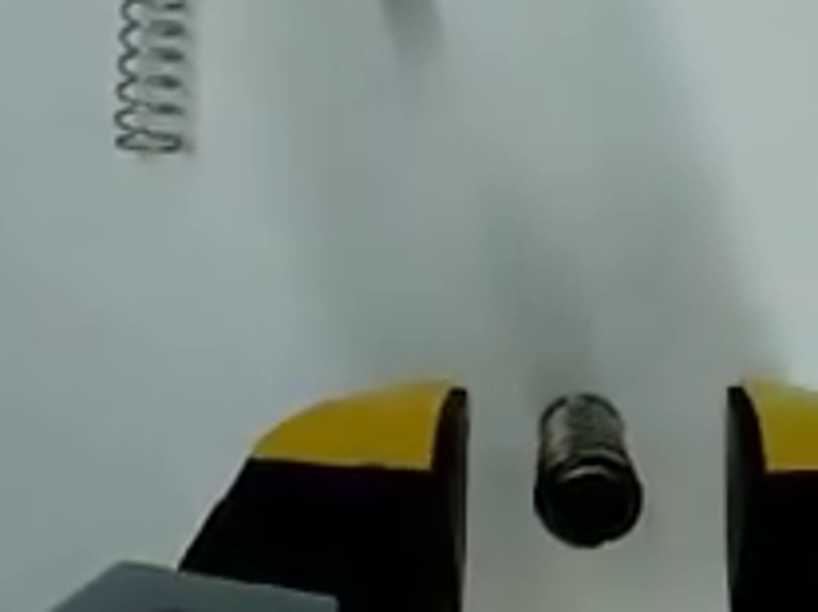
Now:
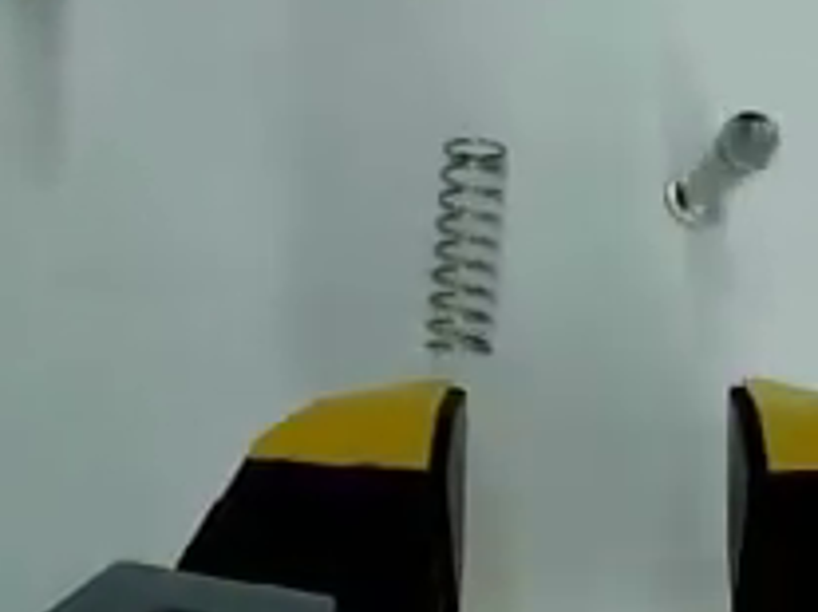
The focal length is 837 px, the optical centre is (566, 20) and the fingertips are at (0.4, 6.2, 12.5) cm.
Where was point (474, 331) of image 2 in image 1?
[165, 126]
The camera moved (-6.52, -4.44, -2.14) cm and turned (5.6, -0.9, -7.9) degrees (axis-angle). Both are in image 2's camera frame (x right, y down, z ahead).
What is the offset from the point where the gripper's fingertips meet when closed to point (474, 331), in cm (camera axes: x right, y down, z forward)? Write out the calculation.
Same point in image 1: (165, 126)
Lens distortion: too large to triangulate
Depth ~ 19.0 cm
Right of the camera ~ -2.2 cm
Down from the camera ~ 7.5 cm
Offset = (right, down, depth) - fingertips = (-2.2, 7.5, 19.0) - (0.4, 6.2, 12.5) = (-2.6, 1.3, 6.5) cm
Would the fingertips close on that exact spot? no
